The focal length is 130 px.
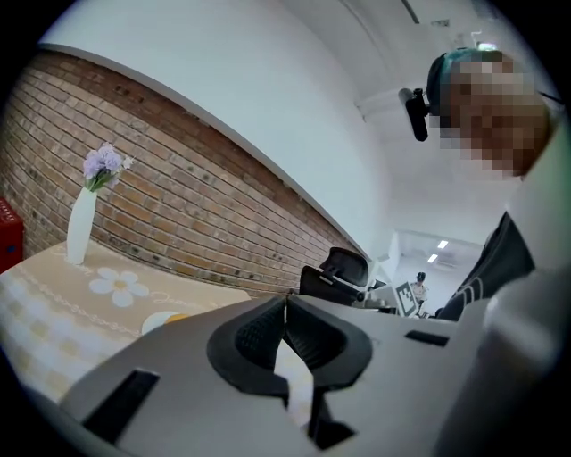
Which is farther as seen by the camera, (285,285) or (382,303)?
(285,285)

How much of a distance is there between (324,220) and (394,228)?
1.810 metres

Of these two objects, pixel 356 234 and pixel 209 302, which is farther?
pixel 356 234

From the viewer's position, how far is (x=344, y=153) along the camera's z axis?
106.8 centimetres

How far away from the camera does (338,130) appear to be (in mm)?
978

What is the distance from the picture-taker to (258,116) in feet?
1.859

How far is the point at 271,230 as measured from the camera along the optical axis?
0.902 meters

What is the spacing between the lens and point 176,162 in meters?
0.502

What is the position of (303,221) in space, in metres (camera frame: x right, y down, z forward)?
(0.142, -0.052, 1.075)

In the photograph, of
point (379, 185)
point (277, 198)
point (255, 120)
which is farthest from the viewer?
point (379, 185)

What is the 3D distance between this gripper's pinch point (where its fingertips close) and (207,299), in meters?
0.503

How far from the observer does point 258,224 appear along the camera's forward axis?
833 mm

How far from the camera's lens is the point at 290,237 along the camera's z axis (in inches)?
39.96

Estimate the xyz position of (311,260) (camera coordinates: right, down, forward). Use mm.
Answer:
(238, 297, 1221)

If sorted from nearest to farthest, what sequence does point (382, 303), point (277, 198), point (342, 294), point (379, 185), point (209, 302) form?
point (382, 303), point (209, 302), point (342, 294), point (277, 198), point (379, 185)

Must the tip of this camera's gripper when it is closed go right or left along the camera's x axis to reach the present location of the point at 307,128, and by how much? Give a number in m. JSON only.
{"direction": "right", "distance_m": 0.132}

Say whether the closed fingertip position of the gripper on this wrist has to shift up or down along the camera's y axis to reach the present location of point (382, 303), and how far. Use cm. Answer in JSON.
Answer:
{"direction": "down", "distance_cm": 6.7}

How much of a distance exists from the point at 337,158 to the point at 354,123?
24.75 inches

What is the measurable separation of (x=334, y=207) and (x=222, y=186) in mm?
840

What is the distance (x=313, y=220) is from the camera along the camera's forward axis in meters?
1.142

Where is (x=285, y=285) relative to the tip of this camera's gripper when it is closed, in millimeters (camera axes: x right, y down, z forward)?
(-10, 421, 962)

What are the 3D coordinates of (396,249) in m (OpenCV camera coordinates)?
(3.366, 0.647, 3.422)

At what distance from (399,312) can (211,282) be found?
2.756 feet

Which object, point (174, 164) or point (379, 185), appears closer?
point (174, 164)

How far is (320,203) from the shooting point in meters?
0.956

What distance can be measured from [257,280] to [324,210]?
0.714 meters

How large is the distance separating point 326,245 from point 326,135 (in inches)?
39.20
